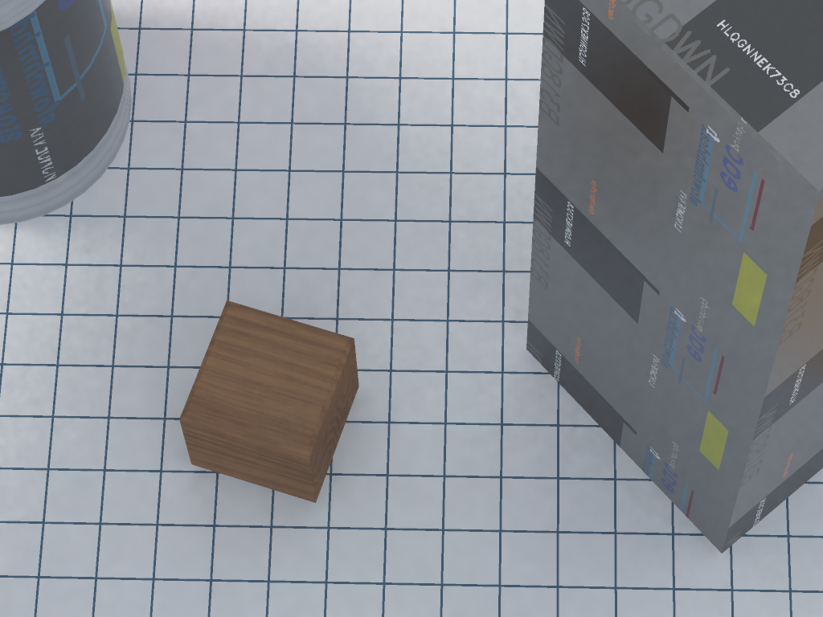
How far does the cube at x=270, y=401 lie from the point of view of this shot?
approx. 0.598 m
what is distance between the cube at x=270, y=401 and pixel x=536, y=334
approx. 0.068 m
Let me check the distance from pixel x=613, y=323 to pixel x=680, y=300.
approx. 0.044 m
